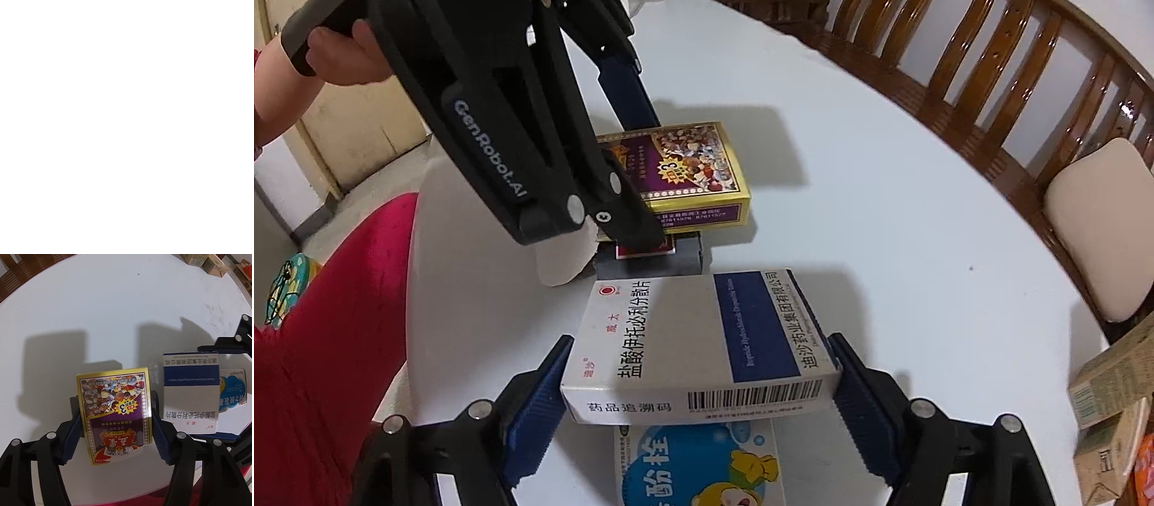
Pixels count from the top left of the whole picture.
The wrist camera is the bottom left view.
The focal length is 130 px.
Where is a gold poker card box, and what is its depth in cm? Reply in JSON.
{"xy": [115, 415], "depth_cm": 9.7}
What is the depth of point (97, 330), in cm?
16.1
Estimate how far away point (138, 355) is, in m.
0.158
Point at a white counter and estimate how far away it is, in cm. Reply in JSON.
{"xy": [96, 319], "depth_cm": 16.2}
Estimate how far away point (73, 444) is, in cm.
8.0
